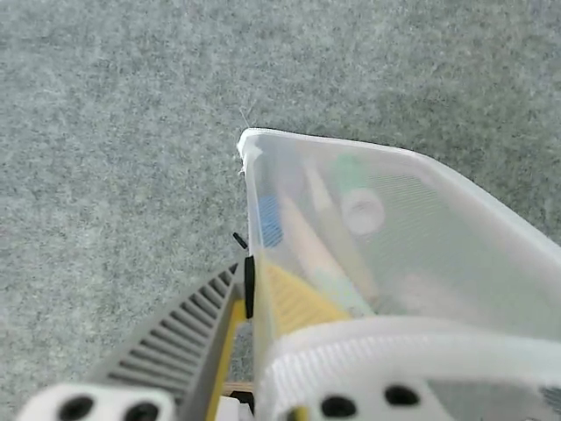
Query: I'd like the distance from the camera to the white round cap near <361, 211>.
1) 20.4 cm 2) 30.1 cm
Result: 1)
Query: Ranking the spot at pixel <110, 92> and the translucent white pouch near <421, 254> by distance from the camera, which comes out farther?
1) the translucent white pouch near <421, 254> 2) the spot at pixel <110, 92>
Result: 2)
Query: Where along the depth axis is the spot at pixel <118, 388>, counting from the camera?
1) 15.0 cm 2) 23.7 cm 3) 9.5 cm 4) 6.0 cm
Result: 4)
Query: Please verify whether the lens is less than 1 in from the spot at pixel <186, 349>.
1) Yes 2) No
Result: 2)
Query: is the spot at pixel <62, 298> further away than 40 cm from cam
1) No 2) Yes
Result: 1)
